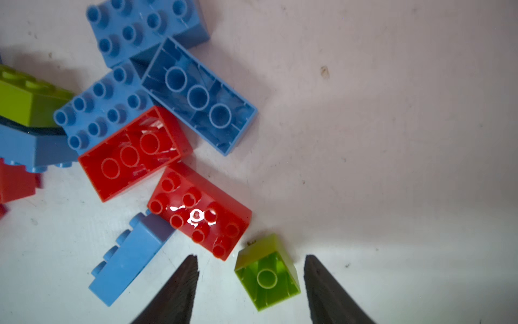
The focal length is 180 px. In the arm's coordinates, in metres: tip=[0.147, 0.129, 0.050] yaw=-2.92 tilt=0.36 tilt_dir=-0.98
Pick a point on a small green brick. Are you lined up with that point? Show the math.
Small green brick: at (266, 277)
Spot straight below the gripper: (255, 225)
Offset right in the image ≈ 0.010 m
Offset up in the image ≈ -0.025 m
Image right, in the arm's axes = (cos(yaw), sin(yaw)) = (cos(-2.92), sin(-2.92)) = (-0.976, -0.220)
Image up, in the arm's axes = (-sin(yaw), cos(yaw)) = (0.220, -0.976)
Move = offset right × image right + offset up × image up = 0.010 × (-0.976, -0.220) + (-0.025) × (0.220, -0.976) = (-0.015, 0.022) m
Target = tip + move = (0.147, 0.129) + (-0.015, 0.022) = (0.132, 0.151) m
Distance to move = √((-0.015)² + 0.022²) = 0.027 m
Lined up (within 0.02 m)? 0.027 ≥ 0.02, so no
